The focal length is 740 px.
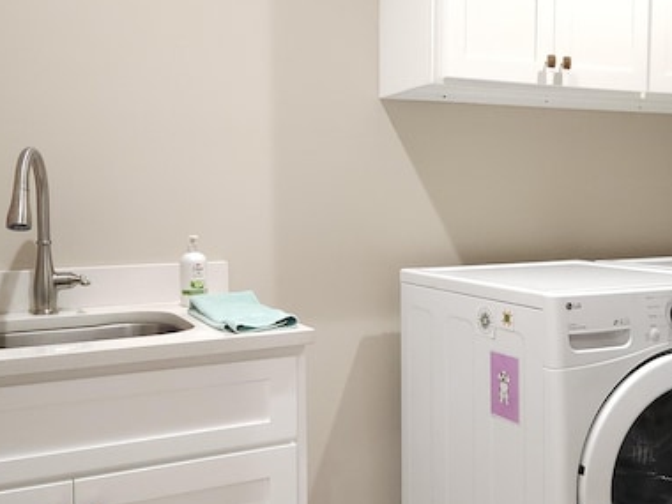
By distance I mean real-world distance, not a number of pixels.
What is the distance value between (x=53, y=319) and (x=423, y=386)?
0.98 meters

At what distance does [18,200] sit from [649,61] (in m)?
1.76

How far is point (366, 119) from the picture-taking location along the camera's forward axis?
2.21m

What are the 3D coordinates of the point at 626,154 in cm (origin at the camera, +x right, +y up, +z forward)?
(104, 35, 265)

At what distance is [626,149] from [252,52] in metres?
1.42

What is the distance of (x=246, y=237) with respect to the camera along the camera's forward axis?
2.07 metres

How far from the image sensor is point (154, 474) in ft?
4.76

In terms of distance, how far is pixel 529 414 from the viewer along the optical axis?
1643mm

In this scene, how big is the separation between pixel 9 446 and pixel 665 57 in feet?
6.60

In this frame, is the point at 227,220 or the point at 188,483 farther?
the point at 227,220

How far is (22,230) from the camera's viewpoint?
1.66 m

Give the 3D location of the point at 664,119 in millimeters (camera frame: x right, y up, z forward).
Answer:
(1208, 488, 2716)

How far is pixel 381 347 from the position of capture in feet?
7.46

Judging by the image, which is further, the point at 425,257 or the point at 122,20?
the point at 425,257

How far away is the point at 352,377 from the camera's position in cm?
223

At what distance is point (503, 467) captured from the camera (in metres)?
1.75

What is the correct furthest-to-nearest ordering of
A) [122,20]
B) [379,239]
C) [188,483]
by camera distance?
[379,239] > [122,20] > [188,483]

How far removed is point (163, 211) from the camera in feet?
6.47

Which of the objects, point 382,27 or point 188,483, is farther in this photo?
point 382,27

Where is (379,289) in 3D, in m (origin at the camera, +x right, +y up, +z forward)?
(0.13, -0.11, 2.26)

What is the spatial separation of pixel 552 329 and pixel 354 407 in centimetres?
84

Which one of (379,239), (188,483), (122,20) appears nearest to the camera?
(188,483)

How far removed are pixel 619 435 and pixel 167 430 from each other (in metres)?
0.95
